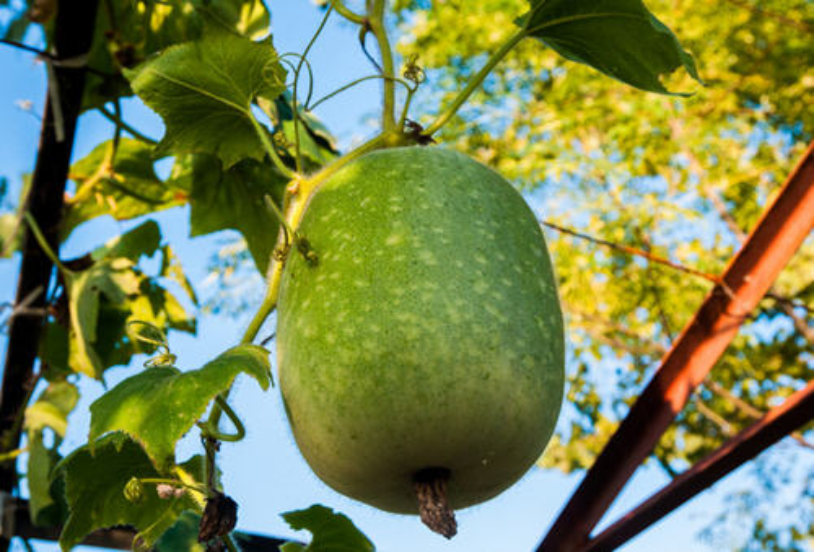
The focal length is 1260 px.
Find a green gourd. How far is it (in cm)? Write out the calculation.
Position in the image: (420, 332)
Edges: (414, 147), (433, 528)
Size in the image = √((433 − 414)² + (528 − 147)²) = 381 px
Actual size ≈ 26.5 cm
Depth = focal length × actual size ÷ size in the image = 1260 × 26.5 ÷ 381 = 87.6 cm
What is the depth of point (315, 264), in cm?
91.4
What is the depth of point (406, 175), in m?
0.943
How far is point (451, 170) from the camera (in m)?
0.955
